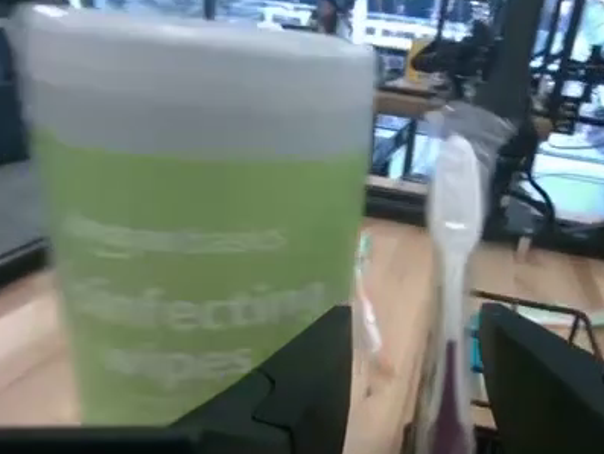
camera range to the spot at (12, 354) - 34 centimeters
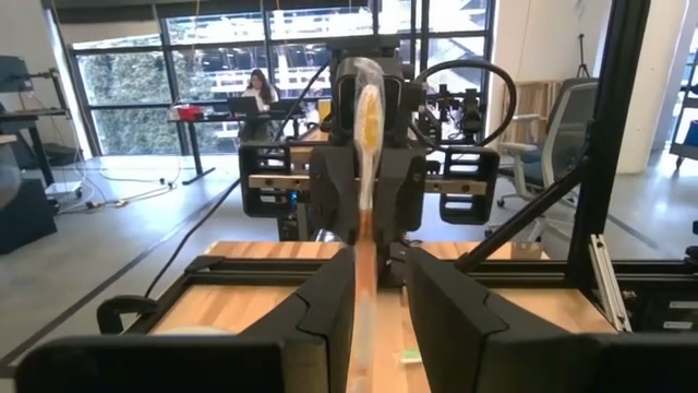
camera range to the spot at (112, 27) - 437 centimeters
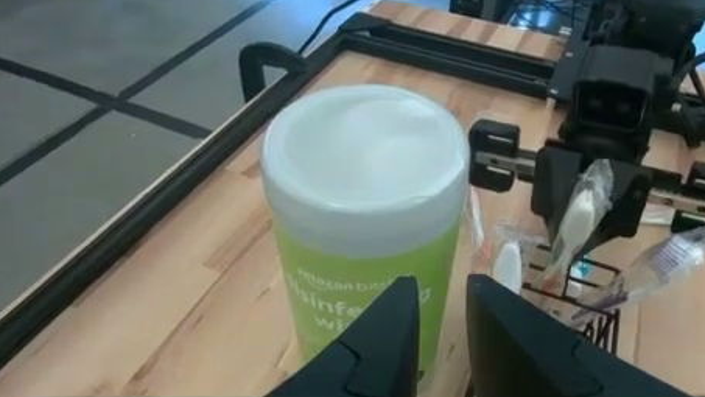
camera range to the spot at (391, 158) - 24 centimeters
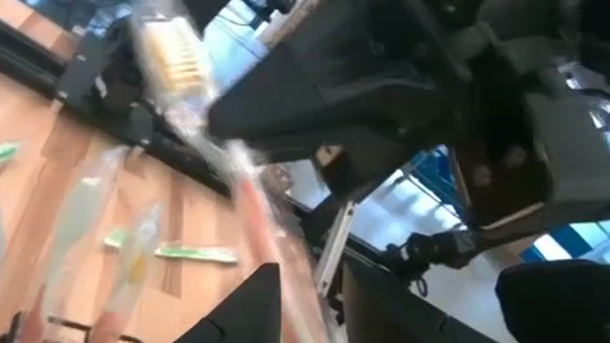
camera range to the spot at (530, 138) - 16 centimeters
